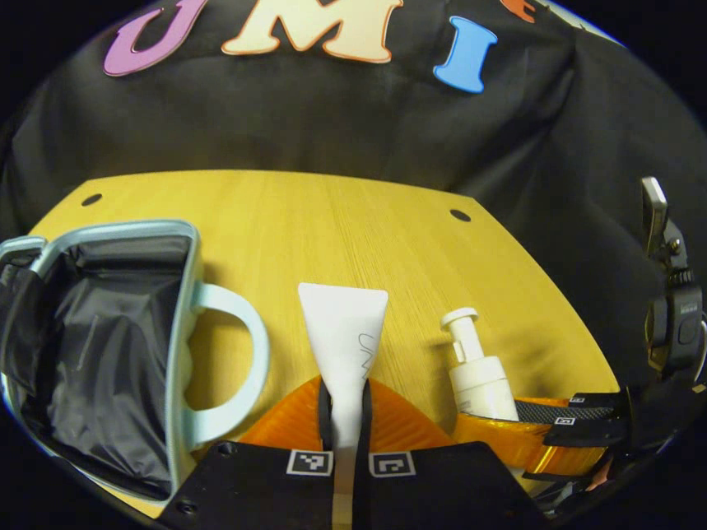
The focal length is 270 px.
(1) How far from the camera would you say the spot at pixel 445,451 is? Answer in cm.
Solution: Estimated at 6.1 cm.
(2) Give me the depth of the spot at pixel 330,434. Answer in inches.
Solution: Roughly 3.2 in.
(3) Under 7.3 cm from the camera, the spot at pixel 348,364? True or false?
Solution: false
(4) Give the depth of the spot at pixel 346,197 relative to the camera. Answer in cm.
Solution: About 50.3 cm.
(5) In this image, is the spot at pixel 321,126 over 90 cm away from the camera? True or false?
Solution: false
